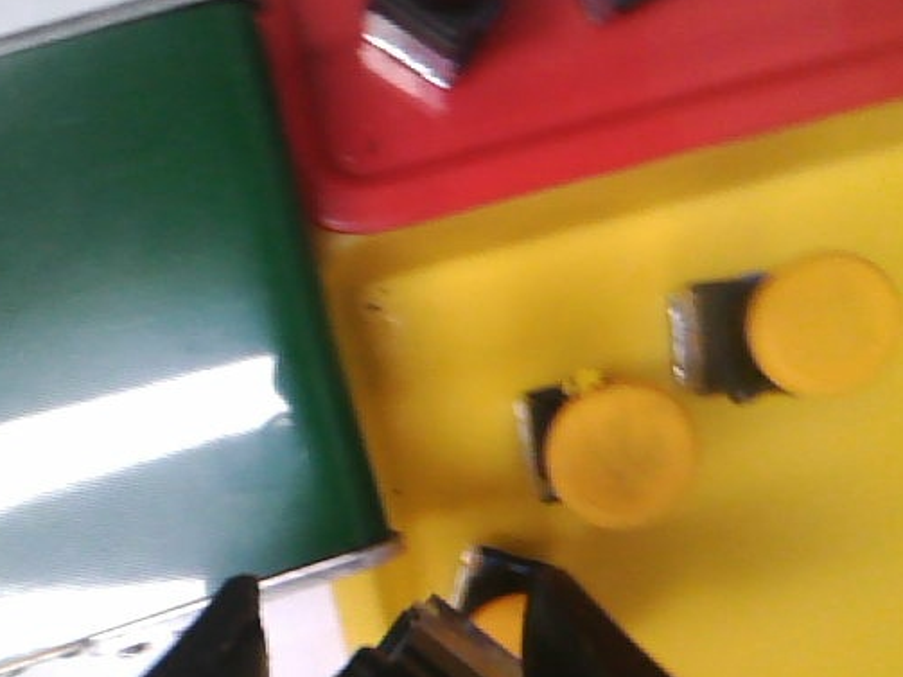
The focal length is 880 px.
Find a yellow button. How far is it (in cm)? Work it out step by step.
Pixel: (824, 315)
Edges: (750, 349), (899, 300)
Apparent size = sqrt((899 - 750)**2 + (349 - 300)**2) = 157 px
True size ~ 3.9 cm
Distance from the camera = focal length * true size / apparent size = 880 * 3.9 / 157 = 21.9 cm
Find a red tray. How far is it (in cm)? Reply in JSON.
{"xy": [566, 97], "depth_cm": 29.3}
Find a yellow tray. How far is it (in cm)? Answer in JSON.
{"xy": [801, 591], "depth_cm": 29.8}
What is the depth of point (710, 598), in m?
0.298
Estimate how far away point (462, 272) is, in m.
0.294
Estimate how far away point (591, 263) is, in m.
0.295
